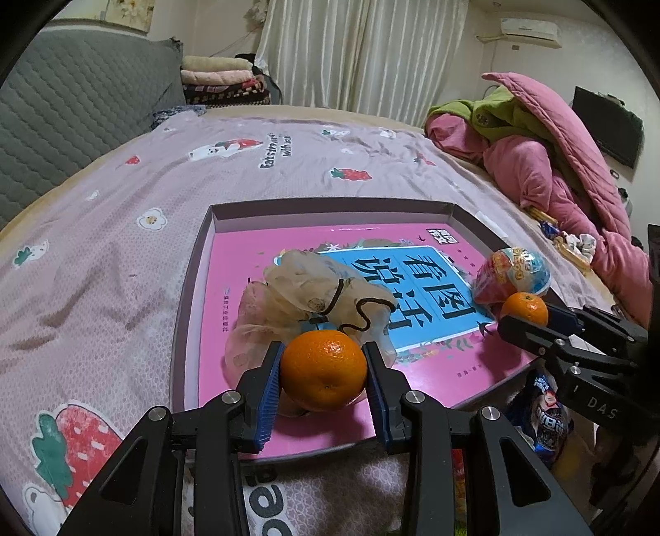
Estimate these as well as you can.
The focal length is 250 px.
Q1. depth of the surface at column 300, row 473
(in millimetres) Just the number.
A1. 97

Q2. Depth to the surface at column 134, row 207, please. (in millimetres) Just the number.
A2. 242

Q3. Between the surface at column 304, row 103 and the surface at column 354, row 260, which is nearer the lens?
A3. surface at column 354, row 260

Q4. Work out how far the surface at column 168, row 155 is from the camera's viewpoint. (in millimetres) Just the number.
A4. 395

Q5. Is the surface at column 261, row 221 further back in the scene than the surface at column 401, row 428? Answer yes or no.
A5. yes

